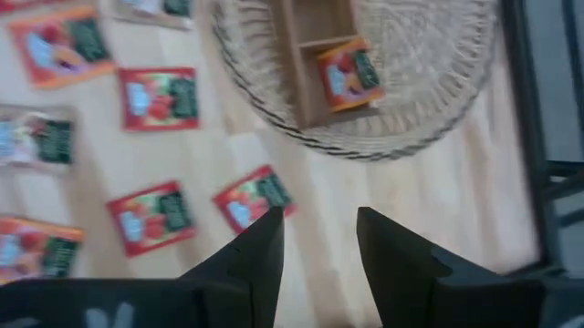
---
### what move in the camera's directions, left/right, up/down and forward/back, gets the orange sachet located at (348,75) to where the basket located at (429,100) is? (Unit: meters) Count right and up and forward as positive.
(+0.121, -0.006, +0.088)

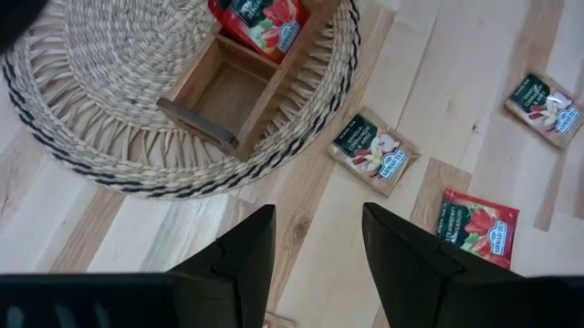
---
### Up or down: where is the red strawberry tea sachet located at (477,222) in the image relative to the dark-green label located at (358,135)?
down

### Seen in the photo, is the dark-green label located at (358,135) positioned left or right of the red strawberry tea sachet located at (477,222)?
left

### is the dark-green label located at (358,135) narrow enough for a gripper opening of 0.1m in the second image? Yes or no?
yes

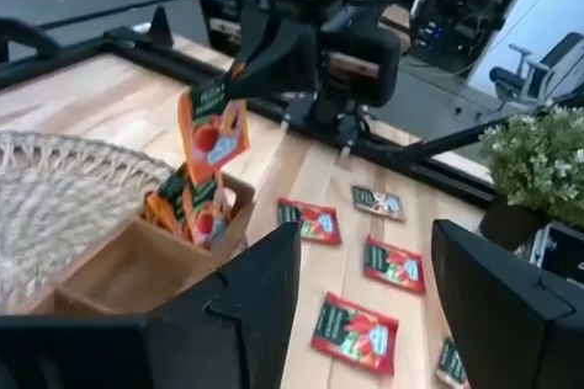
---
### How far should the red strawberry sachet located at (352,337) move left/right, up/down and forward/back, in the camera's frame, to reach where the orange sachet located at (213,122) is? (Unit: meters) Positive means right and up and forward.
(-0.106, +0.186, -0.062)

